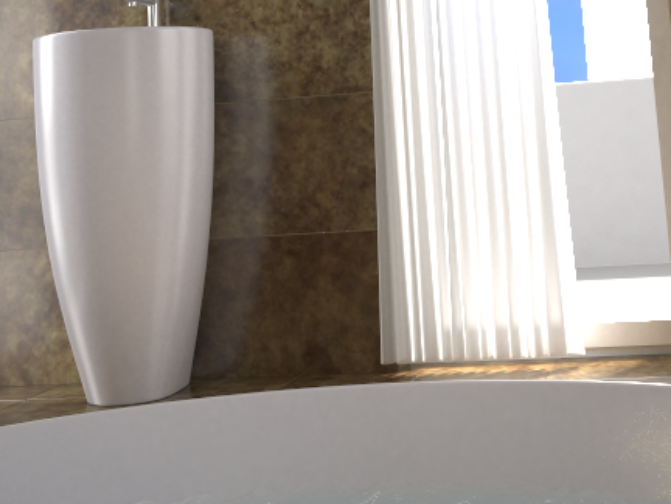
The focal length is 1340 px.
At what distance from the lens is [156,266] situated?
347 centimetres

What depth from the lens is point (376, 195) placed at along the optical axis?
3613mm

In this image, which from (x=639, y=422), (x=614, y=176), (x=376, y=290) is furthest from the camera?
(x=614, y=176)

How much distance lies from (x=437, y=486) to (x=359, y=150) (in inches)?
62.9

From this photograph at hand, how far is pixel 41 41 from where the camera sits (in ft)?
11.3

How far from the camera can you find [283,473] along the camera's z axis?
7.36 ft

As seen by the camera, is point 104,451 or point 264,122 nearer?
point 104,451

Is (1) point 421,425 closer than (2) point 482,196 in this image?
Yes

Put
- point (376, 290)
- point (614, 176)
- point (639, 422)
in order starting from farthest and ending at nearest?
point (614, 176), point (376, 290), point (639, 422)

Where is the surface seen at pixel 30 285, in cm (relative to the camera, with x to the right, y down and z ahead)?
(-83, 7, 396)

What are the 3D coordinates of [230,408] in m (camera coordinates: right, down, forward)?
(-0.16, 0.23, 2.29)

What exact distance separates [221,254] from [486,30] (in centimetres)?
94

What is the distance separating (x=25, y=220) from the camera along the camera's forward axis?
13.0 ft

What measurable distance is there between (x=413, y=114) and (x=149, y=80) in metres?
0.69

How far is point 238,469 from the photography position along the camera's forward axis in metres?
2.24

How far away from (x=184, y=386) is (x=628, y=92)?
117 inches

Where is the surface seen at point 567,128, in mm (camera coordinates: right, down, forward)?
(1031, -525, 6046)

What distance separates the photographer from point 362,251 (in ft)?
12.1

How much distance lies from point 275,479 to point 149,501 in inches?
7.3

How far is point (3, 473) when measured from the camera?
218 centimetres

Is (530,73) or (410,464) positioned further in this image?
(530,73)

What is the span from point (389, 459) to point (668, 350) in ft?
5.17

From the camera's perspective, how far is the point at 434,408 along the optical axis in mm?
2243
